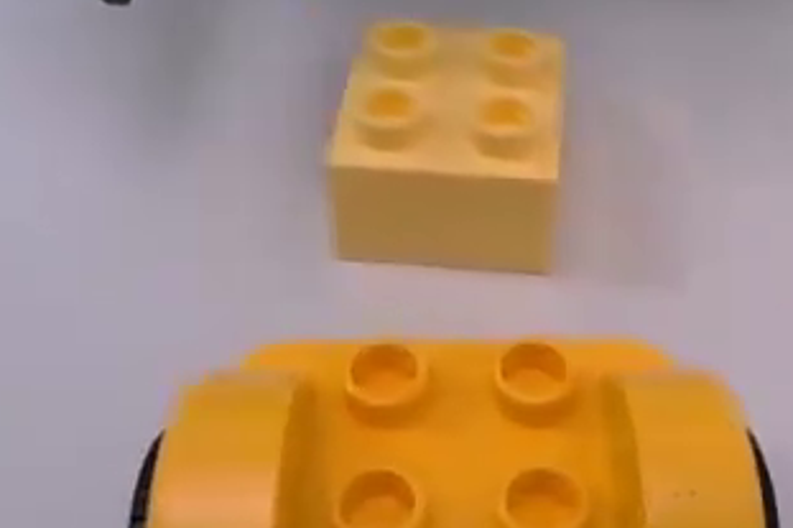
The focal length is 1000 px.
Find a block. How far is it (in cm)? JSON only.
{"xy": [442, 159], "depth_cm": 14.0}
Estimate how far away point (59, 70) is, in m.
0.18
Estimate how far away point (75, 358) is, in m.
0.14
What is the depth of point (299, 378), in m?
0.10
